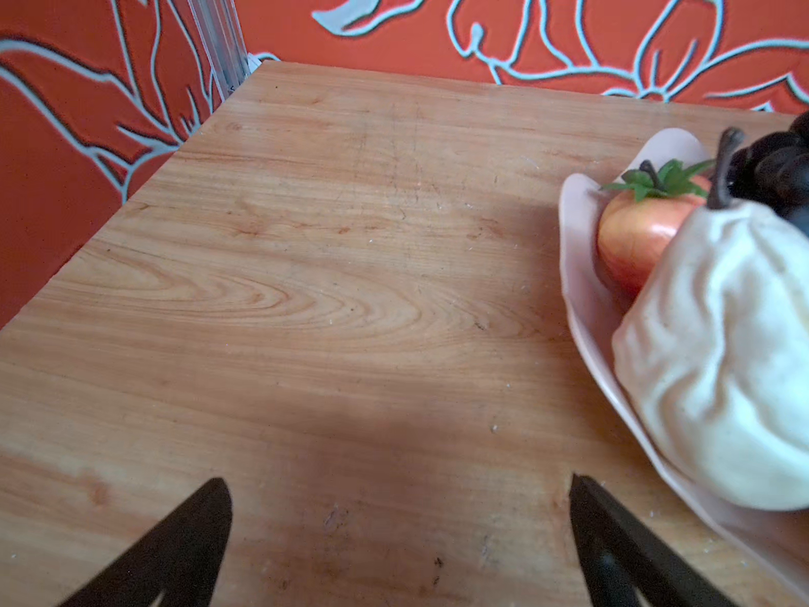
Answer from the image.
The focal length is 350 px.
[INFO] forward reach from the gripper tips to the pear at 748,337: 14 mm
[INFO] the pear at 748,337 offset left or right of the gripper: 92 mm to the right
[INFO] Wrist image vertical direction from the tool axis for the pear at 748,337: up
